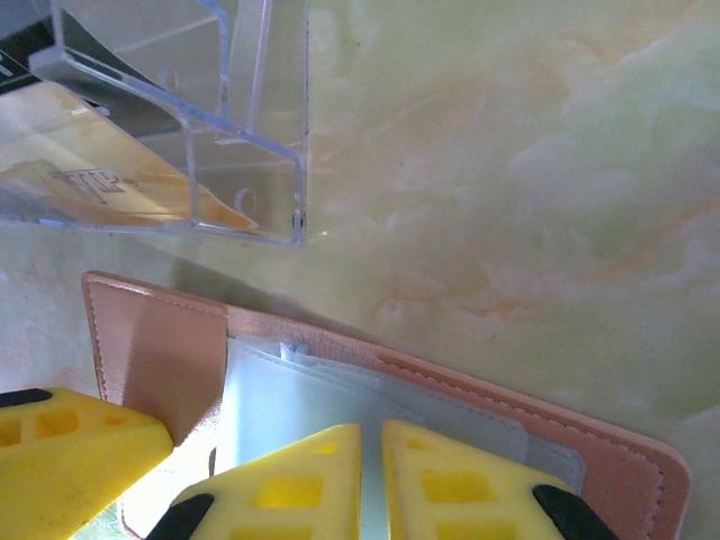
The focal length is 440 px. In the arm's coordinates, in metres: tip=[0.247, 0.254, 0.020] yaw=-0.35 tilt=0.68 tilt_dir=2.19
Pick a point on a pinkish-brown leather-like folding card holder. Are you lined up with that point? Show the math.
Pinkish-brown leather-like folding card holder: at (158, 349)
Where the gripper would land if lowered straight down: (391, 428)
Gap right in the picture: about -0.083 m
Gap up in the picture: about 0.010 m
Picture right, in the arm's axes = (cos(yaw), sin(yaw)) = (cos(-0.35), sin(-0.35)) = (0.939, -0.343)
Picture up, in the arm's axes = (-sin(yaw), cos(yaw)) = (0.343, 0.939)
Move = gap right * picture right + gap up * picture up = -0.083 * (0.939, -0.343) + 0.010 * (0.343, 0.939) = (-0.075, 0.038) m
New position = tip + move = (0.247, 0.254) + (-0.075, 0.038) = (0.172, 0.292) m
Distance to move = sqrt((-0.075)^2 + 0.038^2) = 0.084 m
Lined up (within 0.02 m)? 0.084 >= 0.02, so no
